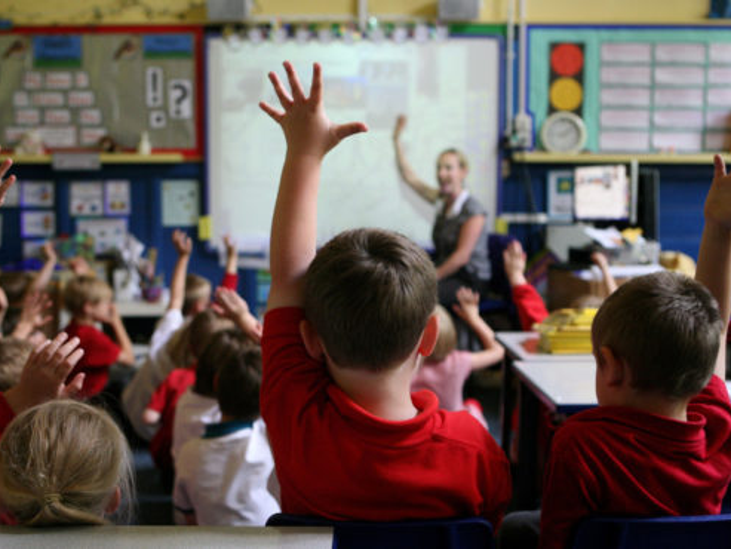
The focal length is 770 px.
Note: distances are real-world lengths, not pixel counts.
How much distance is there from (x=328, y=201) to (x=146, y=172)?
1.24 metres

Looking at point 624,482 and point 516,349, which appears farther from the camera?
point 516,349

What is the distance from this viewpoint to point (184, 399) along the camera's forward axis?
2277 millimetres

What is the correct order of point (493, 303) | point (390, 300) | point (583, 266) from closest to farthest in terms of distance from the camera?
point (390, 300) < point (583, 266) < point (493, 303)

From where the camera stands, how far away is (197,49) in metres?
5.02

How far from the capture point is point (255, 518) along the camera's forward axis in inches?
72.0

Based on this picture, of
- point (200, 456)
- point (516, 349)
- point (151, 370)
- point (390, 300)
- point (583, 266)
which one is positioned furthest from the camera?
point (583, 266)

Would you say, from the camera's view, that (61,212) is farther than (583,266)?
Yes

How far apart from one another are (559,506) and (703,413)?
0.94ft

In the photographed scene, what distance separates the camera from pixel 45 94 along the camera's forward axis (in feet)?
16.5

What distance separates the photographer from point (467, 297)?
2.41 metres

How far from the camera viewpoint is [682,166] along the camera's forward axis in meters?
5.17

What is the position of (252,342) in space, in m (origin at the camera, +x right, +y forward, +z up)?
(-0.28, 1.92, -0.17)

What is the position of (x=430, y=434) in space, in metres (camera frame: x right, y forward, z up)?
(0.09, 1.01, -0.21)

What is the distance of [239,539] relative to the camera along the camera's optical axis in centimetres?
89

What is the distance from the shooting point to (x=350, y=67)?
200 inches

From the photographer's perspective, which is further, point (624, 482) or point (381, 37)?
point (381, 37)

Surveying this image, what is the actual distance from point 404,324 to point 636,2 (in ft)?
15.8

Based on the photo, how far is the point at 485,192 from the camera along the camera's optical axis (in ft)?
17.0

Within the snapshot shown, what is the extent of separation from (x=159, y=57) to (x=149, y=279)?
149 centimetres

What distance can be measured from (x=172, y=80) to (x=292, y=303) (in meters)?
4.34

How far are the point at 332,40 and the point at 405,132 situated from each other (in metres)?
0.77

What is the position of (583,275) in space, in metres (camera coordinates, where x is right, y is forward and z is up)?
(1.03, 3.69, 0.00)
